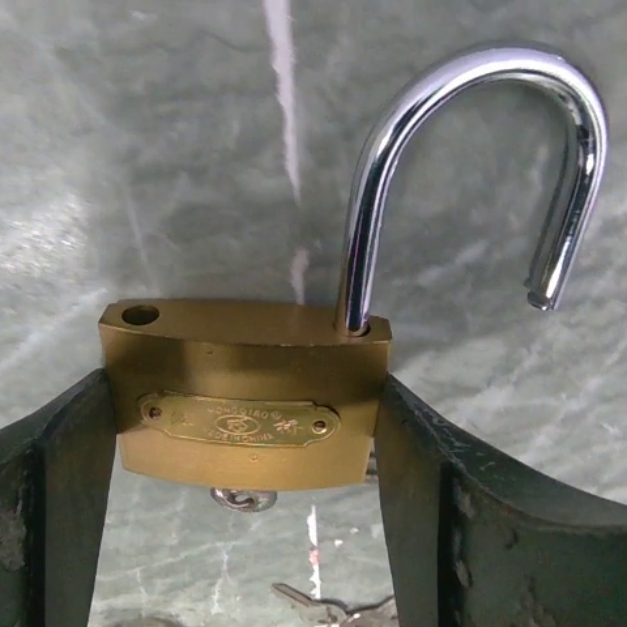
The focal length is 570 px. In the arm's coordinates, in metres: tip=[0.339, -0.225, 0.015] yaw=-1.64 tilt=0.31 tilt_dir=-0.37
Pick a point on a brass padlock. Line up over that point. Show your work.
Brass padlock: pixel (246, 379)
Going straight down, the gripper lands at: (251, 383)
Offset right in the picture ≈ -0.001 m
Offset up in the picture ≈ 0.015 m
Picture right, in the arm's axes = (cos(yaw), sin(yaw)) = (cos(-1.64), sin(-1.64)) = (-0.069, -0.998)
Picture up, in the arm's axes = (-sin(yaw), cos(yaw)) = (0.998, -0.069)
Move = offset right × picture right + offset up × picture up = -0.001 × (-0.069, -0.998) + 0.015 × (0.998, -0.069) = (0.015, 0.000) m
New position = tip + move = (0.339, -0.225) + (0.015, 0.000) = (0.354, -0.225) m
Distance to move = √(0.015² + 0.000²) = 0.015 m
Lined up to begin with (within 0.02 m)? 0.015 < 0.02, so yes
